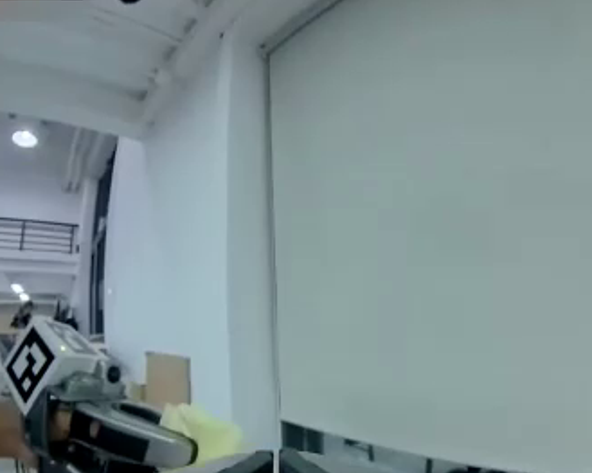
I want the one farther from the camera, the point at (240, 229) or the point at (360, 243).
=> the point at (240, 229)
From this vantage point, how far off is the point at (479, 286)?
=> 587 millimetres
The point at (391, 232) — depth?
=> 778 millimetres
